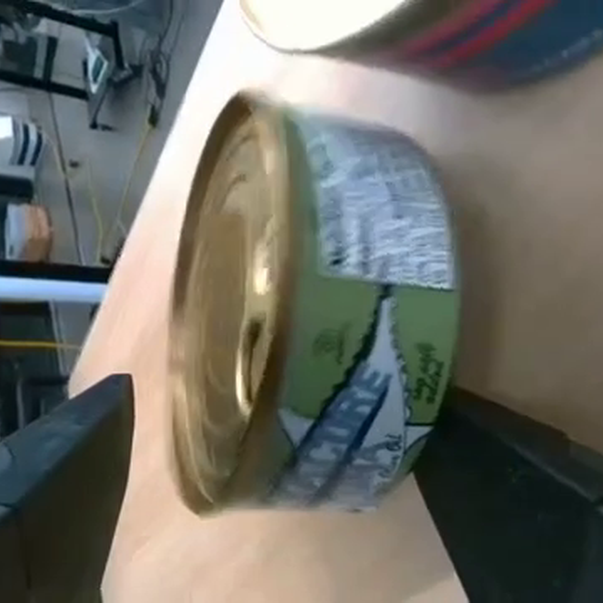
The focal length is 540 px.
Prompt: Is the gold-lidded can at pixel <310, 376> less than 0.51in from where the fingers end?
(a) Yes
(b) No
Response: (b) No

